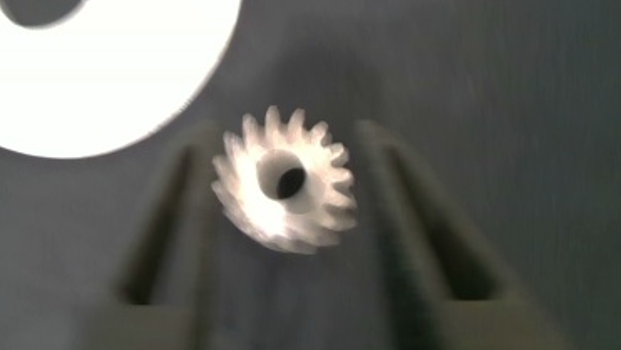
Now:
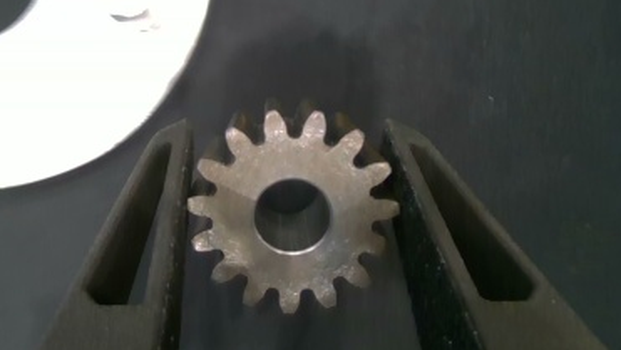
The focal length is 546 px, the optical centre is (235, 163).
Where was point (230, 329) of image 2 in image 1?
[249, 287]
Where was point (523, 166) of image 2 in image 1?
[506, 151]
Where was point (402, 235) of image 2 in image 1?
on the gripper
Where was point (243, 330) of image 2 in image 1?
[261, 288]
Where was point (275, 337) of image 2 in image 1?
[288, 295]
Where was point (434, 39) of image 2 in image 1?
[430, 40]
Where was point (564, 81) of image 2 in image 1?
[543, 78]
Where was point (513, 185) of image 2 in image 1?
[497, 167]
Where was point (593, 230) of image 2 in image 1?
[567, 208]
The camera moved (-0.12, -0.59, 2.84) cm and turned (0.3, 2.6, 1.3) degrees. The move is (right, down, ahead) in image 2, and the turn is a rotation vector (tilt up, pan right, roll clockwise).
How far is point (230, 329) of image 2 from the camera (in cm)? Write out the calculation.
Match in image 1: (249, 287)
Lens distortion: small
Corrected for the turn = (249, 287) rotated by (-0.3, -2.6, -1.3) degrees = (227, 290)
Disparity in y = 290 - 329 = -39 px
Pixels from centre = 290 - 163 = 127 px
Depth = (focal length * move down - pixels from centre * move ahead) / disparity = (546 * (-0.59) - 127 * 2.84) / (-39) = (-322.14 - 360.68) / (-39) = -682.82 / (-39) = 17.5 cm
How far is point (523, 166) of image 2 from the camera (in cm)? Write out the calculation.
Match in image 1: (506, 151)
Lens distortion: small
Corrected for the turn = (506, 151) rotated by (-0.3, -2.6, -1.3) degrees = (475, 148)
Disparity in x = 475 - 523 = -48 px
Pixels from centre = 475 - 235 = 240 px
Depth = (focal length * move right - pixels from centre * move ahead) / disparity = (546 * (-0.12) - 240 * 2.84) / (-48) = (-65.52 - 681.6) / (-48) = -747.12 / (-48) = 15.6 cm
